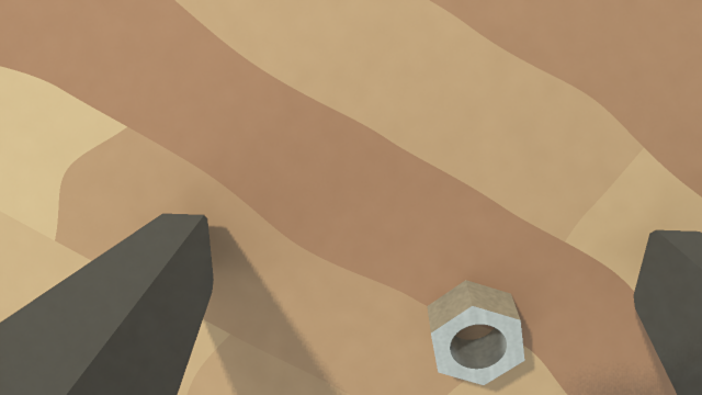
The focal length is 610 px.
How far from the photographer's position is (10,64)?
100mm

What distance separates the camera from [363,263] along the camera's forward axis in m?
0.115

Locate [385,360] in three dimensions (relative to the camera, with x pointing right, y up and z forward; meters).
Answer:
(0.007, -0.033, 0.125)

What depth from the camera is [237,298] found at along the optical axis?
119 mm

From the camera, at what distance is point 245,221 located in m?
0.112

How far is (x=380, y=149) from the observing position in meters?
0.105

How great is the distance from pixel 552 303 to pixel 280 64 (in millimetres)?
68

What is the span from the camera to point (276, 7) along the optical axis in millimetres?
95

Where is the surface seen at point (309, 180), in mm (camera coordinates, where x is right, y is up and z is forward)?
(-7, 3, 108)

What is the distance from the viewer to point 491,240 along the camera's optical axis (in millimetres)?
112

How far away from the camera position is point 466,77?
9.9cm

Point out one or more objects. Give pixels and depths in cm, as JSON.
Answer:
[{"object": "nut", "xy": [485, 349], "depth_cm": 11.8}]

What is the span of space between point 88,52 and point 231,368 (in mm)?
67
